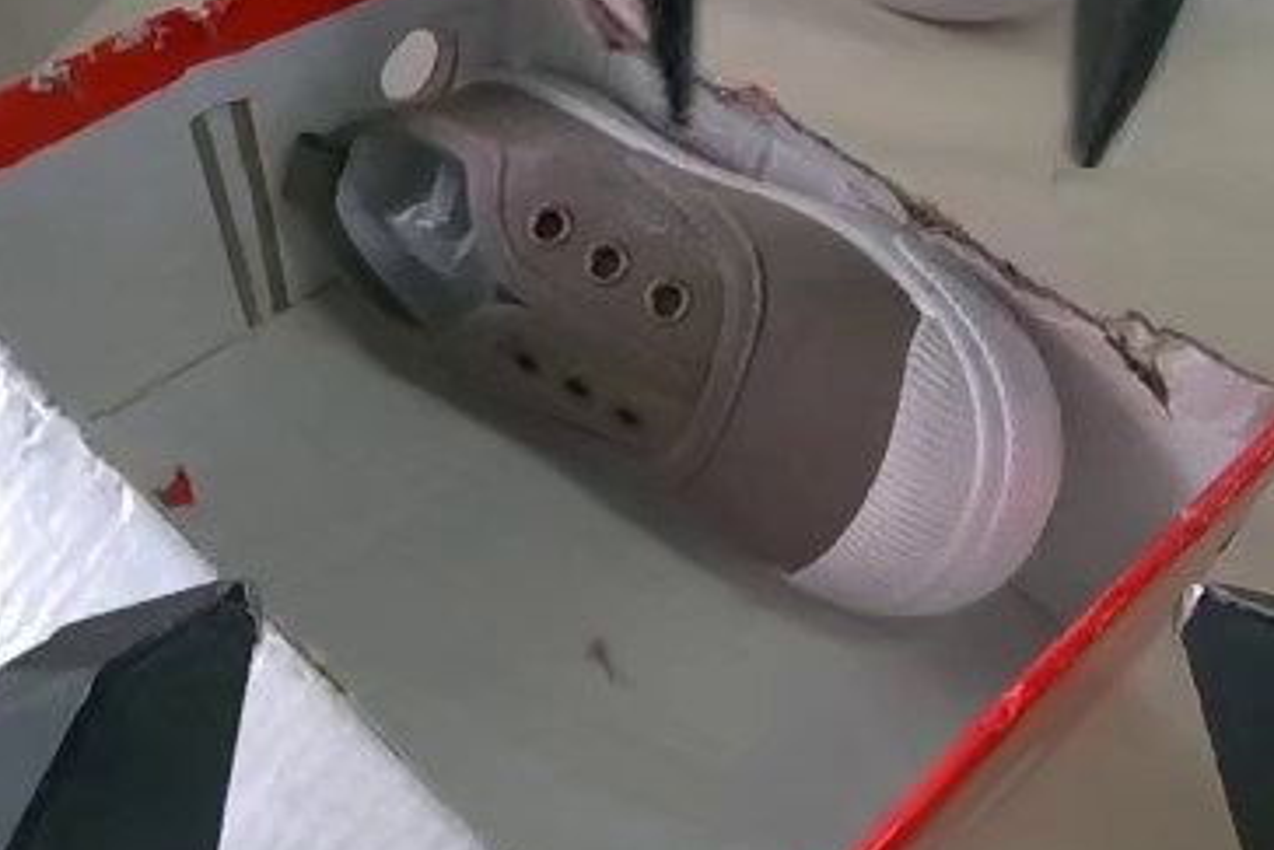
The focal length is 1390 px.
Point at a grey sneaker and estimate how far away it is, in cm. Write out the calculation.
Position in the image: (736, 348)
Edge pixels: (340, 137), (1043, 514)
Apparent size = sqrt((1043 - 340)^2 + (514 - 137)^2) = 798 px
Physical size: about 15.4 cm
Depth = focal length * physical size / apparent size = 1390 * 15.4 / 798 = 26.8 cm
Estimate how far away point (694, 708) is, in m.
0.267
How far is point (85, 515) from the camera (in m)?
0.190
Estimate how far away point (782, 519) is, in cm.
25.3
